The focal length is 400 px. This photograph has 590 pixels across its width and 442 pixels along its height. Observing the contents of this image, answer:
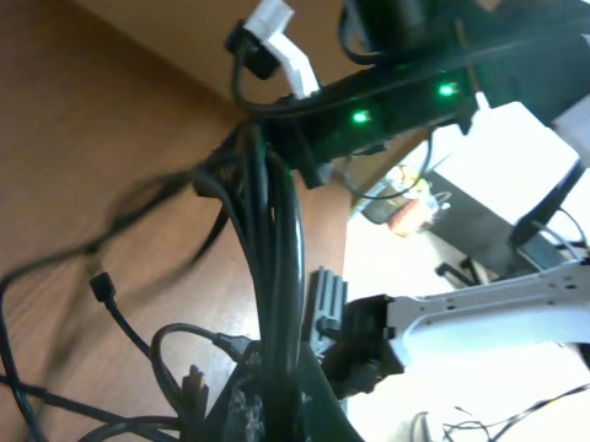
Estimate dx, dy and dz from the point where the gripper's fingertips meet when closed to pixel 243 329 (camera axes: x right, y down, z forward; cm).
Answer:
(-6.7, 11.4, 44.6)

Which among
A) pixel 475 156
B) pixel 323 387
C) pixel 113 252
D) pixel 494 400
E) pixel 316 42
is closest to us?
pixel 323 387

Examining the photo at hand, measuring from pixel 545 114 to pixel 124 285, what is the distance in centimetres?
46.0

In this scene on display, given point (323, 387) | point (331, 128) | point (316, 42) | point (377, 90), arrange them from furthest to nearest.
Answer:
point (316, 42), point (331, 128), point (377, 90), point (323, 387)

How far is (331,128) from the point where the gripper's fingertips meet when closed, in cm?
22.0

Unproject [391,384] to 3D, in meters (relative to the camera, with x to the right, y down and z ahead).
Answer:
(0.422, 0.720, 1.755)

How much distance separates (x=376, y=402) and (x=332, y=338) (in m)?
1.25

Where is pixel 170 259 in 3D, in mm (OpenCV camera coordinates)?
(-172, 53, 546)

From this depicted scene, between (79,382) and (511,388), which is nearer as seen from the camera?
(79,382)

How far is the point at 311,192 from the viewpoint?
852mm

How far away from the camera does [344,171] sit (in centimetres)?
94.6

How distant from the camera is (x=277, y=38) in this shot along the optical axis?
294 mm

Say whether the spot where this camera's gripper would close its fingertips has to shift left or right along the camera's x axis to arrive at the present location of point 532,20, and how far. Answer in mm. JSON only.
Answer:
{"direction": "right", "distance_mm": 141}

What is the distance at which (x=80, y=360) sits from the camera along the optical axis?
406mm

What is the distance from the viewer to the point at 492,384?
6.909 ft

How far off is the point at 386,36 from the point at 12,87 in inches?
23.24

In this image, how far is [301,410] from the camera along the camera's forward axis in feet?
0.21

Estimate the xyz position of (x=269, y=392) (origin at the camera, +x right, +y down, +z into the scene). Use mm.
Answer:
(-4, 30, 70)

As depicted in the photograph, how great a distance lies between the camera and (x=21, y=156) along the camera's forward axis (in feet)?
1.70

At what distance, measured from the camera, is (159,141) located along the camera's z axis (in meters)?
0.69

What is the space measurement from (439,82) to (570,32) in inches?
2.85

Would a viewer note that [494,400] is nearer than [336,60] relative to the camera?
No

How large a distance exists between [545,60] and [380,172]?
0.69 metres

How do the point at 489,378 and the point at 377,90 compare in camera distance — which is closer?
the point at 377,90

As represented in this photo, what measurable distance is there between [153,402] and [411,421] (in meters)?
1.55

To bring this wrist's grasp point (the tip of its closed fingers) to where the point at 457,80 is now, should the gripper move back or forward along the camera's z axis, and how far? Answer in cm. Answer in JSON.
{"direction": "forward", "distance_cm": 16.5}

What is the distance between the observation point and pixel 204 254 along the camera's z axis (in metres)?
0.59
